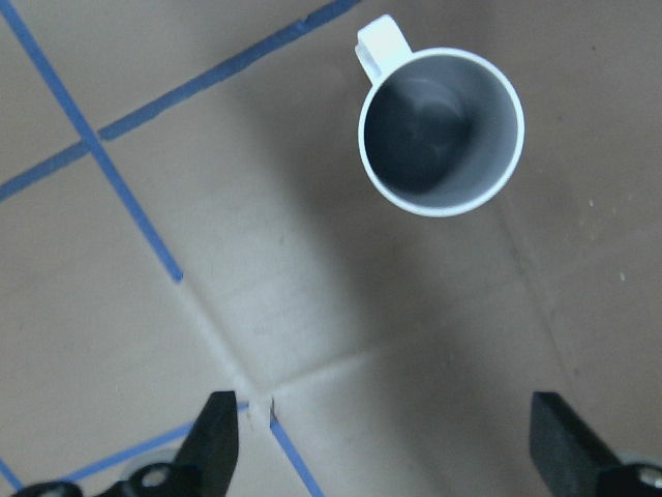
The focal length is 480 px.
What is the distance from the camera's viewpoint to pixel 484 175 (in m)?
0.284

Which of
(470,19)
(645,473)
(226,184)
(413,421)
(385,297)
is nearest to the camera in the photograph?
(645,473)

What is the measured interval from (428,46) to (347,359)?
0.247m

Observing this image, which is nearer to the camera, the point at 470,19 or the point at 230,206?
the point at 470,19

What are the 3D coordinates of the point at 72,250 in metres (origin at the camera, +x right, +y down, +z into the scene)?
(-0.207, 0.001, 0.375)

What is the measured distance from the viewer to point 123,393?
0.412m

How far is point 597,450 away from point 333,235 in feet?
0.907

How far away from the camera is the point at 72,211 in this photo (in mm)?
366

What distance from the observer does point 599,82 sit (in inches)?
13.22

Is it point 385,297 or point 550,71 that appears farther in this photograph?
point 385,297

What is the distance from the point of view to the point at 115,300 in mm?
387

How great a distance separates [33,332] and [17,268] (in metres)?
0.056

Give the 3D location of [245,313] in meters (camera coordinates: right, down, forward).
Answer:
(-0.076, 0.052, 0.389)

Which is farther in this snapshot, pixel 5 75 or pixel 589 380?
pixel 589 380

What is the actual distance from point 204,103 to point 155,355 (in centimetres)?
20.9

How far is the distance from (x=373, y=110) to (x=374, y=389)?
226mm

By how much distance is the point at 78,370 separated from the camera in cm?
40.6

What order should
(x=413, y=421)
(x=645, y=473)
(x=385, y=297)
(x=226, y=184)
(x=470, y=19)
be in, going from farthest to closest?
1. (x=413, y=421)
2. (x=385, y=297)
3. (x=226, y=184)
4. (x=470, y=19)
5. (x=645, y=473)

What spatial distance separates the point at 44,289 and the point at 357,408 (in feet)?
0.894

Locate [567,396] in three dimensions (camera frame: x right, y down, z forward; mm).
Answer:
(191, 124, 406)

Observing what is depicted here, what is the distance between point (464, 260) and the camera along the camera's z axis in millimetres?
374

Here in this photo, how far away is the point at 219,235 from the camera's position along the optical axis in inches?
14.59

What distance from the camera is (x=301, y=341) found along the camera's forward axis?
396 millimetres
